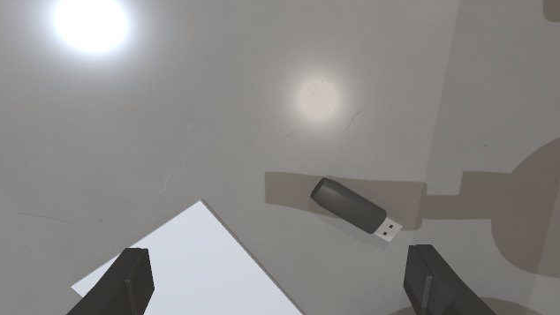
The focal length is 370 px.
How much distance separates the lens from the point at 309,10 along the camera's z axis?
164mm

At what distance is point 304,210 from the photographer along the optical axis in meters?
0.20

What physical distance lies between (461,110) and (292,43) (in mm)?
90

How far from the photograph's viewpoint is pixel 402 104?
0.590ft

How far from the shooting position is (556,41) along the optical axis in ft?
0.55

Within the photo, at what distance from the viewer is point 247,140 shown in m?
0.19

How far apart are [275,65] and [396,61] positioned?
0.187ft

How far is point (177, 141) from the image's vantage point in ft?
0.62

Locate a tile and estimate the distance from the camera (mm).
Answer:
(202, 271), 216 mm

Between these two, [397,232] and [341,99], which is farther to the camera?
[397,232]

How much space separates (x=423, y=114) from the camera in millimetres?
182

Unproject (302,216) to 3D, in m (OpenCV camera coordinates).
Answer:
(0.013, 0.033, 0.204)

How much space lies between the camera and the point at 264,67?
0.570 ft

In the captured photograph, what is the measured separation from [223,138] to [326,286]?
110 millimetres

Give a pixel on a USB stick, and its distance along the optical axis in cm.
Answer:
(355, 209), 19.2 cm

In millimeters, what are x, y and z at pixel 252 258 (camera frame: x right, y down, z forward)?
(-16, 59, 212)

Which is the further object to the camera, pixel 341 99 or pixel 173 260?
pixel 173 260

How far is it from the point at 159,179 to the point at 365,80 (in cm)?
11.8
